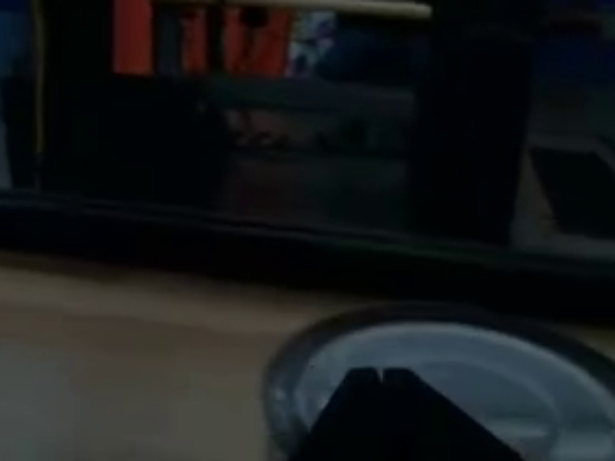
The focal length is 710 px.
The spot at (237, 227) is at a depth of 0.28 metres.
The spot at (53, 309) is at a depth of 0.24 metres.
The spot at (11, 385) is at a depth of 0.20 metres.
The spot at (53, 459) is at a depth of 0.17 metres.
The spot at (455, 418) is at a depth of 0.08 metres.
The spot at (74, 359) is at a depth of 0.21 metres.
